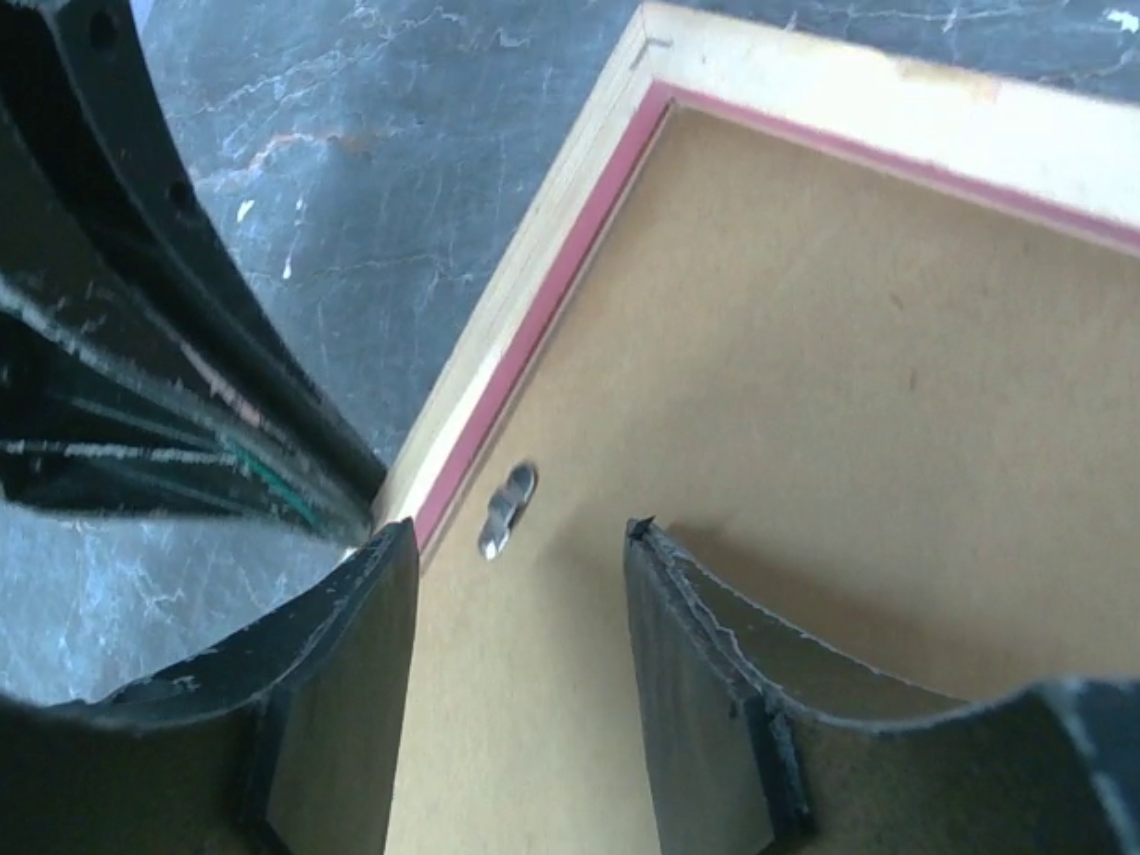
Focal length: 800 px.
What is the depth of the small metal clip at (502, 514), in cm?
18.0
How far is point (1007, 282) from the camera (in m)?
0.124
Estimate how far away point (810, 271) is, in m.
0.143
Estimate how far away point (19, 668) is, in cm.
36.8
